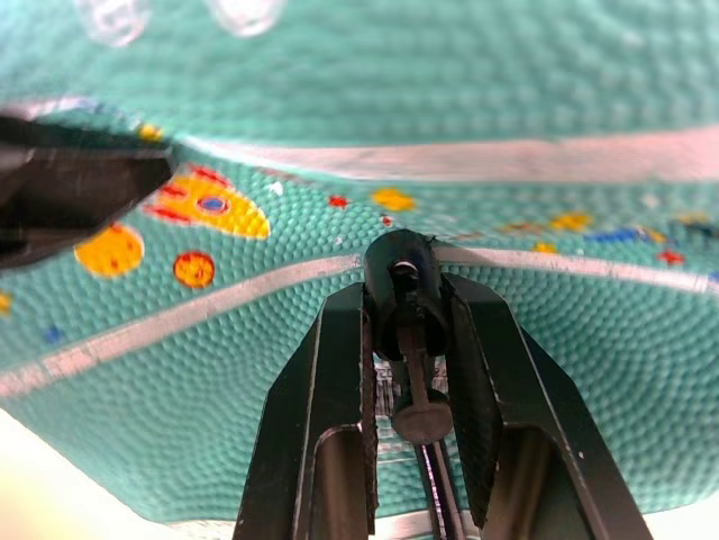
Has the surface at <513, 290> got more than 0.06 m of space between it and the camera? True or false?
true
